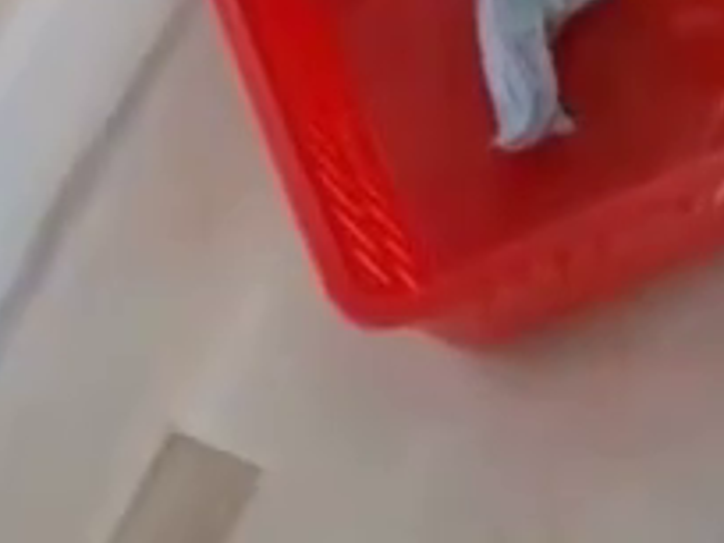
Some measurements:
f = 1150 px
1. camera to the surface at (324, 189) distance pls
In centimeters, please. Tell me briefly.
Close to 18.8 cm.
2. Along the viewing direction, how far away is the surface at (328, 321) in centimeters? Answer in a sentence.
The depth is 23.6 cm.
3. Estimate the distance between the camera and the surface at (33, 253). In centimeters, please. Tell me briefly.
Looks like 26.2 cm.
